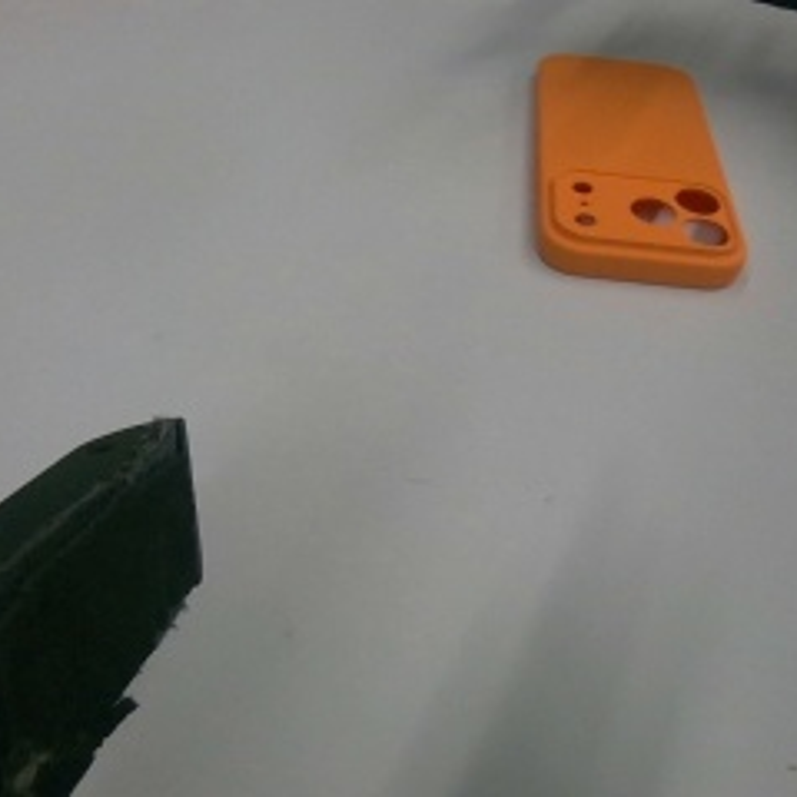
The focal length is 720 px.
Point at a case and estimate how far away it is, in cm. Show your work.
Location: (632, 171)
Endpoints: (536, 171), (722, 171)
Size in the image = 722 - 536 = 186 px
Real size ≈ 7.5 cm
Depth = focal length × real size / size in the image = 720 × 7.5 / 186 = 29.0 cm
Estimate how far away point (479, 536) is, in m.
0.184
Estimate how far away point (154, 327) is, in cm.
21.9
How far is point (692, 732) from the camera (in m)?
0.158
